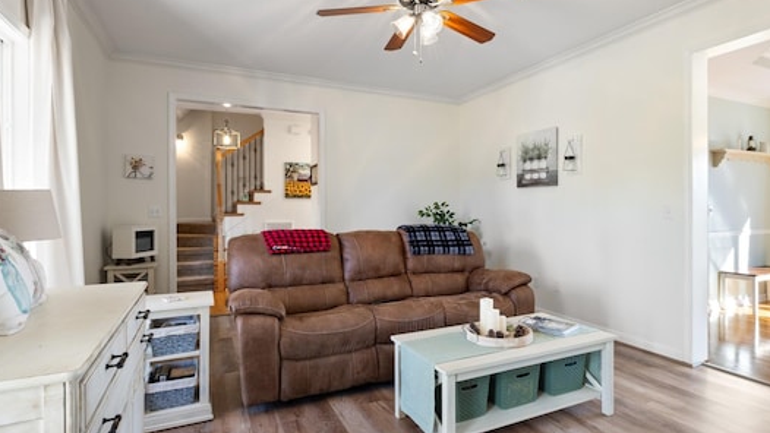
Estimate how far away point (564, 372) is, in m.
2.430
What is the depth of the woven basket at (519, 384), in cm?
228.3
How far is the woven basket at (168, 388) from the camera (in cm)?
237.7
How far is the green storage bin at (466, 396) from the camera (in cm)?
217.6
